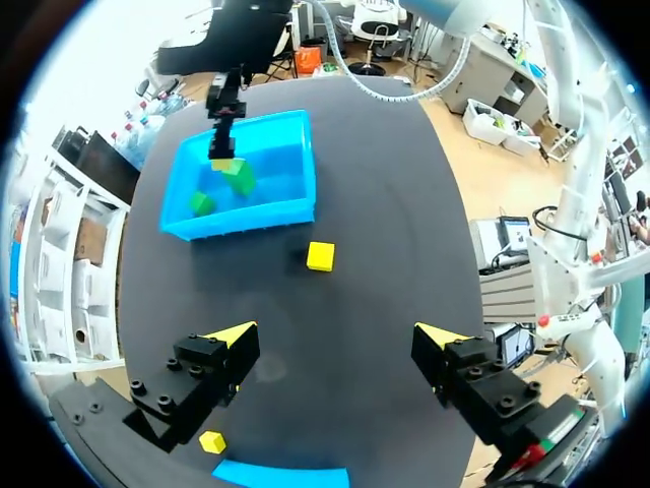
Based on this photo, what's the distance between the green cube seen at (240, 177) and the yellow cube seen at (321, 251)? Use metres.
Close to 0.154 m.
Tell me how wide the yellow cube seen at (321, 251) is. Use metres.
It measures about 0.031 m.
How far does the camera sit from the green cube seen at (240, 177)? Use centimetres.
26.5 cm from the camera.
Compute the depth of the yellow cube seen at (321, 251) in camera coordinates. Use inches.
Roughly 10.4 in.
